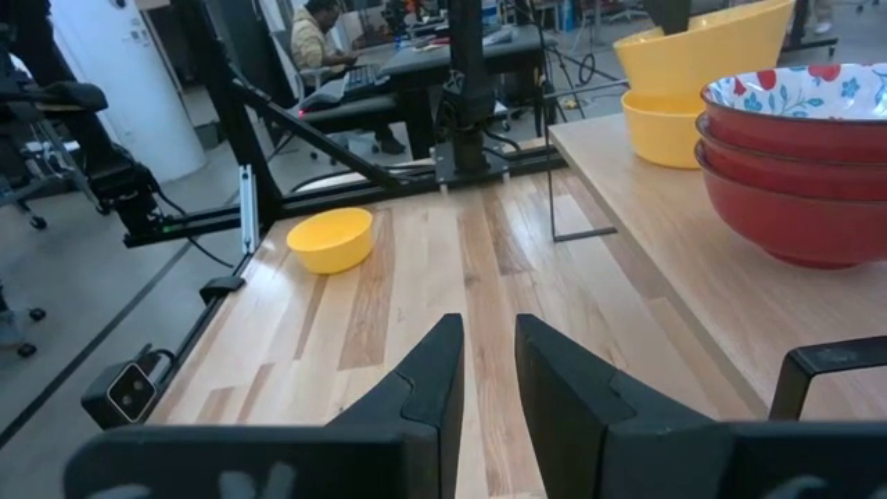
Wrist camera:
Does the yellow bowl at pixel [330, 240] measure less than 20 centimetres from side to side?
Yes
